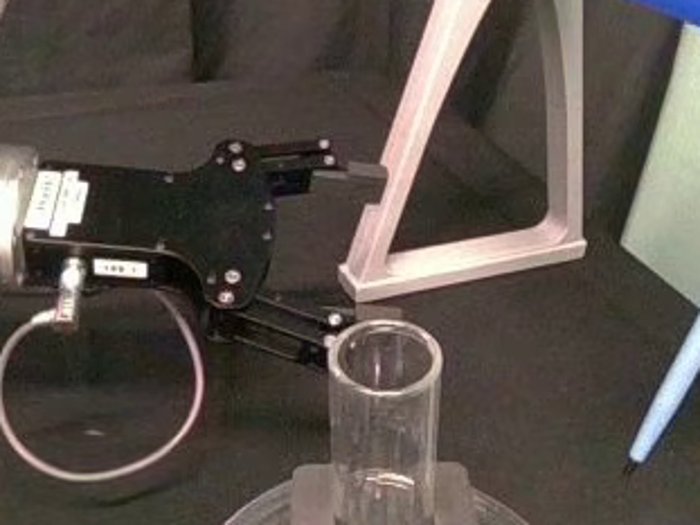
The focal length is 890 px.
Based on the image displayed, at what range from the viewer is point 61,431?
1.349ft

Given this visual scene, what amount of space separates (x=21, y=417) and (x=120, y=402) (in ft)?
0.15

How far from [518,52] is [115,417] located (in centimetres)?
61.8

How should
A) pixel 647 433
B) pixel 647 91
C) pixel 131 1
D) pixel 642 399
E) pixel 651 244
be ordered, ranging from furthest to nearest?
pixel 651 244 → pixel 647 91 → pixel 131 1 → pixel 642 399 → pixel 647 433

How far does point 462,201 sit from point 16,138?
0.35 meters

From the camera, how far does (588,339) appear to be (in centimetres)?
51.5

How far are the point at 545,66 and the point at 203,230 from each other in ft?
0.84

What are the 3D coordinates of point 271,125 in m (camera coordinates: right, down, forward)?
(-0.066, -0.115, 0.730)

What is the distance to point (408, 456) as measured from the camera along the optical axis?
0.14 metres

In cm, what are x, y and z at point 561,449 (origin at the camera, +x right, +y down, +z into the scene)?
(10.2, 9.0, 43.9)

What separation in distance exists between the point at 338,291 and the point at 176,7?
35.6 cm

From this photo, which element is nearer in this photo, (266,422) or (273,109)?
(266,422)

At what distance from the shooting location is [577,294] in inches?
21.69

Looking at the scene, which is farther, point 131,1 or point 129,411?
point 131,1

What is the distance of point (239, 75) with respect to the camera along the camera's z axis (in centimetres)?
82.1

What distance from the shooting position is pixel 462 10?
1.463 feet

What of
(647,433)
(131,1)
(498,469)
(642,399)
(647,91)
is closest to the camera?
(647,433)

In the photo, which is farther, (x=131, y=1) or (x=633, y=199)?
(x=633, y=199)

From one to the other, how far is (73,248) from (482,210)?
1.163 feet

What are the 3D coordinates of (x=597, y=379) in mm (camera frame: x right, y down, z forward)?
(132, 62, 486)

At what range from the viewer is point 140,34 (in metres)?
0.76

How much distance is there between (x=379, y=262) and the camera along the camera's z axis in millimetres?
519

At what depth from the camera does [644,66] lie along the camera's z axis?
91.9 centimetres
